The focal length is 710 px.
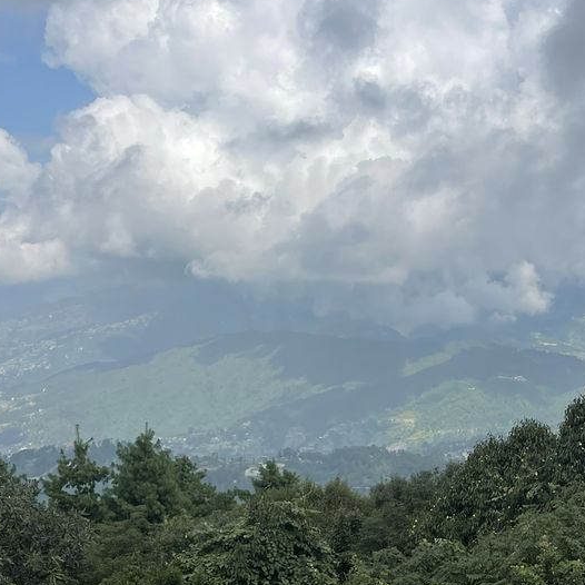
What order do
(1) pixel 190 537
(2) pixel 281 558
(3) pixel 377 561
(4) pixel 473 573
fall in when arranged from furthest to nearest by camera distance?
(1) pixel 190 537 > (2) pixel 281 558 > (3) pixel 377 561 > (4) pixel 473 573

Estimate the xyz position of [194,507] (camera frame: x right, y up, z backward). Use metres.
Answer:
(-6.84, -14.96, -48.68)

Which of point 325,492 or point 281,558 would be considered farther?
point 325,492

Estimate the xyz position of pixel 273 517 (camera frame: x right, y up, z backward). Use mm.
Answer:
(-571, -6578, -20514)

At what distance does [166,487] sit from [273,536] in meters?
28.5

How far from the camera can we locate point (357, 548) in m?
26.5

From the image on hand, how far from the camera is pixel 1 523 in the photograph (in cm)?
1466

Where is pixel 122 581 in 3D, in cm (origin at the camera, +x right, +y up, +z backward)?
(-409, -696, -1682)

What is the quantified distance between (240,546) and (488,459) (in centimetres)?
1036

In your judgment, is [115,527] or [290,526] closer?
[290,526]

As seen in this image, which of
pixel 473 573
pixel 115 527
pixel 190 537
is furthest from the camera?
pixel 115 527

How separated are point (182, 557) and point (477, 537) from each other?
8767 mm

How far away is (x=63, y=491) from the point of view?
149ft

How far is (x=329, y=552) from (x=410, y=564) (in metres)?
7.91

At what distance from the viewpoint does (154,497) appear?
45.4 meters

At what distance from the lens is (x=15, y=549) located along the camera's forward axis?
49.8ft

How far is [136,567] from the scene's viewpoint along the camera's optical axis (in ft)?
57.5

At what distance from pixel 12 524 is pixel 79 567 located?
3921 millimetres

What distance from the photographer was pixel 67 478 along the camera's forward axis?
150 ft

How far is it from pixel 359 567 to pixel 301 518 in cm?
604

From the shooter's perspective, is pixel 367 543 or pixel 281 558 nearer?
pixel 281 558

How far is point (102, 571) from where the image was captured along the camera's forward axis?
19.6m

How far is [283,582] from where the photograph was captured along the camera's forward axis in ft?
62.7
